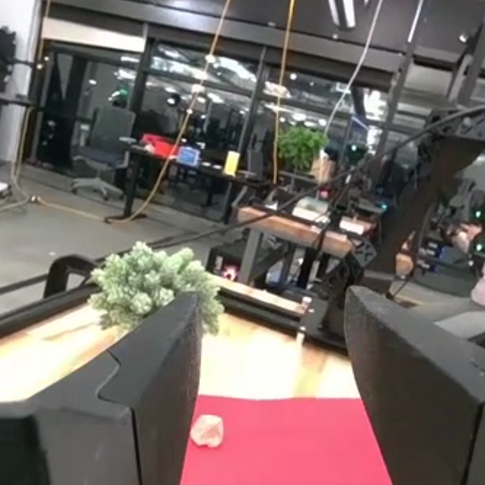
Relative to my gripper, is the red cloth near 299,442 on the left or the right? Right.
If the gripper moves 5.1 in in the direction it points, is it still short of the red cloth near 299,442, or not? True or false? True.
